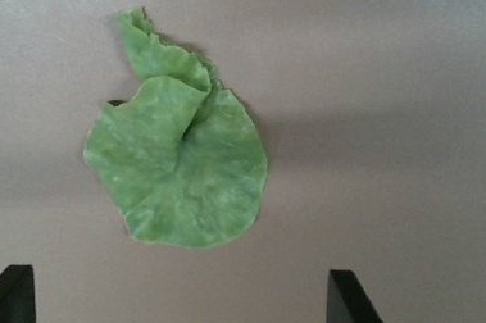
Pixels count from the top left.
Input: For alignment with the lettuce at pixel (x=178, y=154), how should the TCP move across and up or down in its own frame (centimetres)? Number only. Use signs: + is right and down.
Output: -1.1, -2.0
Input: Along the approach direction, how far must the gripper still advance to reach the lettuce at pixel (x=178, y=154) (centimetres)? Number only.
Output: 14.2
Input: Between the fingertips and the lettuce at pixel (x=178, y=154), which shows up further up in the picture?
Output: the lettuce at pixel (x=178, y=154)
